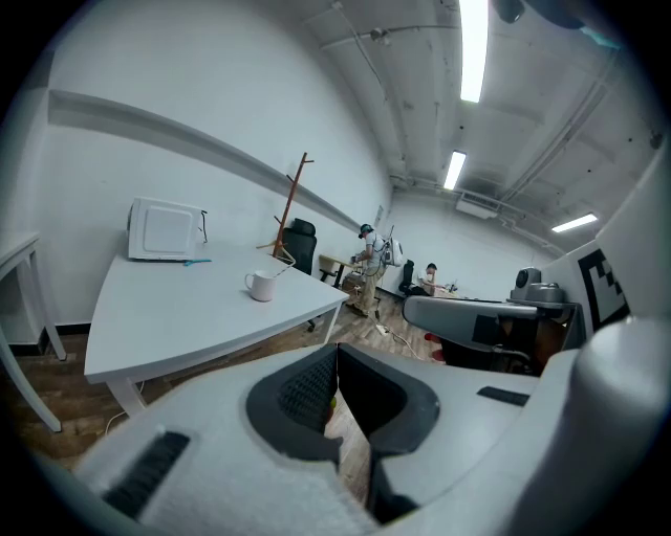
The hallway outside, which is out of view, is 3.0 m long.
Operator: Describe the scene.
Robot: A wide-angle view shows a room with pale walls, a wood-look floor and bright ceiling lights. A white table on the left holds a mug and a white box-shaped object, with a wooden stand and a black chair behind it. Two people are in the background, and part of a gripper fills the foreground.
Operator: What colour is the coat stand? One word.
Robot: Brown
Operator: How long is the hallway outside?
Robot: The hallway outside is 3.0 m long.
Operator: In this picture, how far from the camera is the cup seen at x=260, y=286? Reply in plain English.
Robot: The cup seen at x=260, y=286 appears at a camera distance of 0.50 m.
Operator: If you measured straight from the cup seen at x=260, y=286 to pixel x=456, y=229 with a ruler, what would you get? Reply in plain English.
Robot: The estimated distance from pixel x=456, y=229 to the cup seen at x=260, y=286 is 4.67 m.
